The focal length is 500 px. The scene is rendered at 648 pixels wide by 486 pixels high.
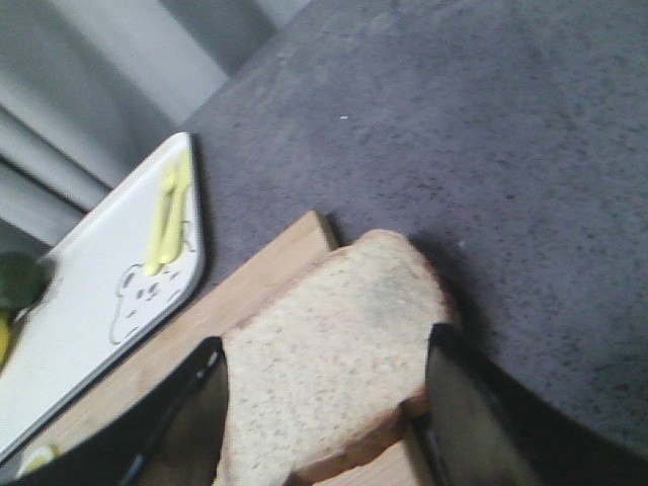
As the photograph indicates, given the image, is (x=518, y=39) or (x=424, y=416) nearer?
(x=424, y=416)

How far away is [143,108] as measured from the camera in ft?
2.228

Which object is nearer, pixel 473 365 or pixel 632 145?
pixel 473 365

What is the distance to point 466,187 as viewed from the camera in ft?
0.950

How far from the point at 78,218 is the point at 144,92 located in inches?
7.71

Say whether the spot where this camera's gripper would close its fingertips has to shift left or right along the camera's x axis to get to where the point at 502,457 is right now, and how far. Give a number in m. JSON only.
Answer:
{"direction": "right", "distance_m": 0.023}

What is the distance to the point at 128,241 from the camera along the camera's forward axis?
542 mm

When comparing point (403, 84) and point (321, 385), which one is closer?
point (321, 385)

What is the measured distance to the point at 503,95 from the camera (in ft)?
1.010

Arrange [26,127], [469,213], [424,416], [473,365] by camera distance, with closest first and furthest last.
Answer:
[473,365]
[424,416]
[469,213]
[26,127]

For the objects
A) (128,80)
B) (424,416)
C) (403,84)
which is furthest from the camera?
(128,80)

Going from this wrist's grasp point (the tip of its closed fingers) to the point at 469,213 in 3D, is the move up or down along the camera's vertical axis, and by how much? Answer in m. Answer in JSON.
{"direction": "up", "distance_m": 0.042}

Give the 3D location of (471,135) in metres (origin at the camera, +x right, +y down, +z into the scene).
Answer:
(0.093, -0.059, 0.308)

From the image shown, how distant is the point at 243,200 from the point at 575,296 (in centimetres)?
28.9

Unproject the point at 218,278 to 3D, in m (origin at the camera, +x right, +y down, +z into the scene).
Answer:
(-0.083, 0.038, 0.403)

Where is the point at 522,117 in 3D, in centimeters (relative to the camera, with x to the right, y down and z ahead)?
(11.7, -6.6, 29.0)

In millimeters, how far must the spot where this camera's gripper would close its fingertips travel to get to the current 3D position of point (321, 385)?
131

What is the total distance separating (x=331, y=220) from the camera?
350 millimetres

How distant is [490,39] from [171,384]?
331 mm

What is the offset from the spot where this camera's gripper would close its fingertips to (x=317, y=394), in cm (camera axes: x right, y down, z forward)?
(-0.5, 4.6, 12.3)

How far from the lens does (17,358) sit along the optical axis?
56.3 centimetres

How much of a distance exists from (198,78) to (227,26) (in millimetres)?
74

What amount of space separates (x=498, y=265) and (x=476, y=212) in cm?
3.8

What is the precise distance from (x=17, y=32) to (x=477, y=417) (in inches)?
25.96

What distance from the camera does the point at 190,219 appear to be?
47.5 centimetres

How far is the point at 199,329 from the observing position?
355 mm

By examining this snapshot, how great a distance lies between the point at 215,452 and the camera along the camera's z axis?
0.098 meters
